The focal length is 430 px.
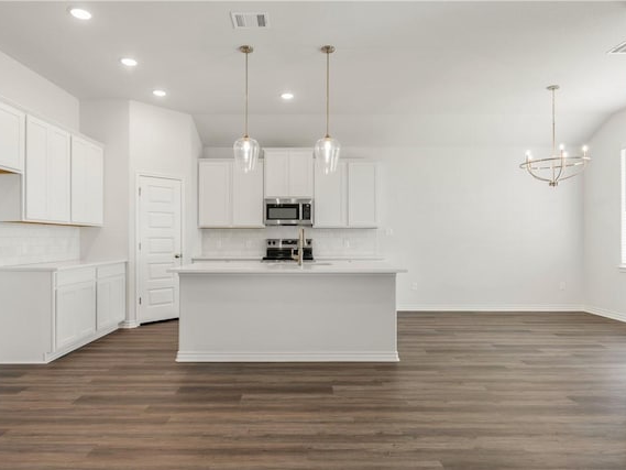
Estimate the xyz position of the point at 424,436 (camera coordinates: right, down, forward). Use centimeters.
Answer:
(66, 120, 259)

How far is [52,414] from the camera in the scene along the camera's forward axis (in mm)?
2844

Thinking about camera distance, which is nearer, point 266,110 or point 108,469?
point 108,469

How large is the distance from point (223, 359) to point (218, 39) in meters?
3.02

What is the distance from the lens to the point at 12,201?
4.09 metres

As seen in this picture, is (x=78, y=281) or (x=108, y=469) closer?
(x=108, y=469)

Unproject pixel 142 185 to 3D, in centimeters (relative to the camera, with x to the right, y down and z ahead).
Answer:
(-233, -68, 585)

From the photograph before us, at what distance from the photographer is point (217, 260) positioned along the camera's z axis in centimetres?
680

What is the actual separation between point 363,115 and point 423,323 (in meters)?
3.15

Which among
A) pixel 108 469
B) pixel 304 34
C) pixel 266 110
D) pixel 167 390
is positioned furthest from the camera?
pixel 266 110

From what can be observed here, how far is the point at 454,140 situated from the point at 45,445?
656cm

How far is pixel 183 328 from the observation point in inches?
164

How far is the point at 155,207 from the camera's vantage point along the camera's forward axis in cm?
598

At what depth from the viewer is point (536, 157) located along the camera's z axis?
731 cm

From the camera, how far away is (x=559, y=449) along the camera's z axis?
2447 millimetres

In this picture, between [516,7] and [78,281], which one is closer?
[516,7]

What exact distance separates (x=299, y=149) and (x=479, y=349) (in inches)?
153

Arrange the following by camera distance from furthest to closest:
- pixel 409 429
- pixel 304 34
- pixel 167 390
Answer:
pixel 304 34 → pixel 167 390 → pixel 409 429

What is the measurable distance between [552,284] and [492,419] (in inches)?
202

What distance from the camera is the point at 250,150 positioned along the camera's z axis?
4.14 m

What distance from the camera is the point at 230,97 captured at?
223 inches

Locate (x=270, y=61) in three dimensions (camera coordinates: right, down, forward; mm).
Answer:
(-450, -1814, 4498)

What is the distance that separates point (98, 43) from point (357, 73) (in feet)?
8.71
